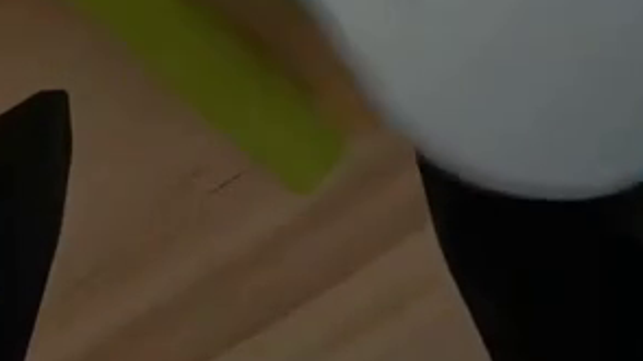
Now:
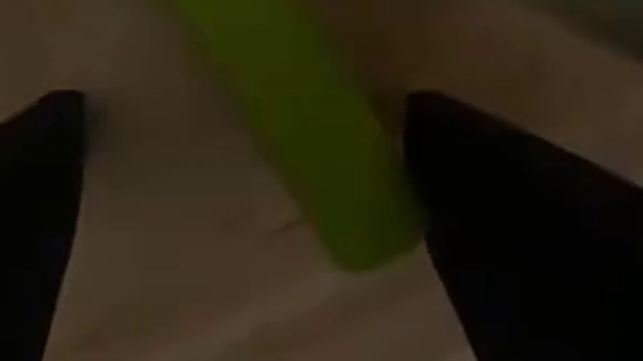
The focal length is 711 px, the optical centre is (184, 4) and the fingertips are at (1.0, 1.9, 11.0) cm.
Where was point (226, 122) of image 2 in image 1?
[174, 106]
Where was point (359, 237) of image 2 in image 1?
[303, 170]
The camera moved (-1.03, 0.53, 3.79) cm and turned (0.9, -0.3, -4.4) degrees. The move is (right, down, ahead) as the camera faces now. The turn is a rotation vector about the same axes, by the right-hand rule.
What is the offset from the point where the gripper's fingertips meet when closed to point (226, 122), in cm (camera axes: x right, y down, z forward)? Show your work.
Match in image 1: (174, 106)
Lens distortion: small
Without the rotation = (174, 106) rotated by (-0.9, 0.3, 4.4) degrees = (169, 116)
Parallax in x = 169 − 226 = -57 px
Pixels from centre = 169 − 184 = -15 px
Depth = (focal length × move right − pixels from centre × move ahead) / parallax = (711 × (-1.03) − (-15) × 3.79) / (-57) = (-732.33 − (-56.85)) / (-57) = -675.48 / (-57) = 11.9 cm
Right of the camera = (x − centre x) × depth / focal length = (226 − 184) × 11.9 / 711 = 0.7 cm
Down from the camera = (y − centre y) × depth / focal length = (122 − 4) × 11.9 / 711 = 2.0 cm
From the fingertips = (right, down, depth) − fingertips = (0.7, 2.0, 11.9) − (1.0, 1.9, 11.0) = (-0.3, 0.1, 0.9) cm
Between the fingers? maybe
